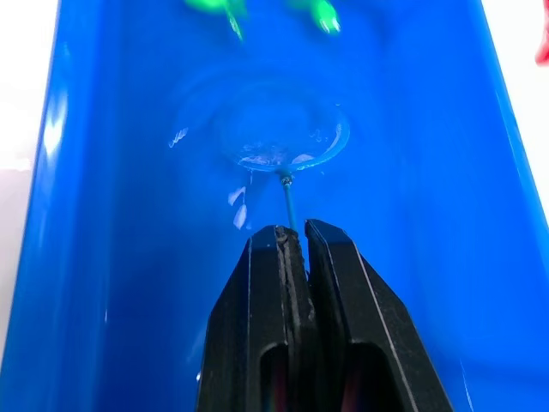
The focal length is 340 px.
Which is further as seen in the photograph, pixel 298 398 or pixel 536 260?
pixel 536 260

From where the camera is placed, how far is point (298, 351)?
0.060m

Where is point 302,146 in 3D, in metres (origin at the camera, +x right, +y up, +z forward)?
(0.014, 0.028, 0.167)

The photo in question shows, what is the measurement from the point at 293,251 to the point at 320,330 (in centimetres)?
1.8

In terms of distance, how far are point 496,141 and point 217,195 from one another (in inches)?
4.93

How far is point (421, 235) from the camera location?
0.170 m

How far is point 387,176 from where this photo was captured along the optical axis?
0.180 m

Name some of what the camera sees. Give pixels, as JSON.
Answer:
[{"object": "net", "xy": [284, 142]}]

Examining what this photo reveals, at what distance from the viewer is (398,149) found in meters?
0.186

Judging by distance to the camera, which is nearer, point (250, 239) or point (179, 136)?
point (250, 239)

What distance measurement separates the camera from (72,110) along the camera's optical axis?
9.4 centimetres

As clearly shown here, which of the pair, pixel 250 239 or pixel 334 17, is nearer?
pixel 250 239

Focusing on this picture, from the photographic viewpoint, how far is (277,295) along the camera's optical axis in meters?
0.062

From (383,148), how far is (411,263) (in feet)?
0.209

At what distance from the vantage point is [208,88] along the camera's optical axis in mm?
162

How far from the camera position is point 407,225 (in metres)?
0.173

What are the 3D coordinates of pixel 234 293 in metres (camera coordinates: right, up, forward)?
(-0.008, -0.017, 0.065)
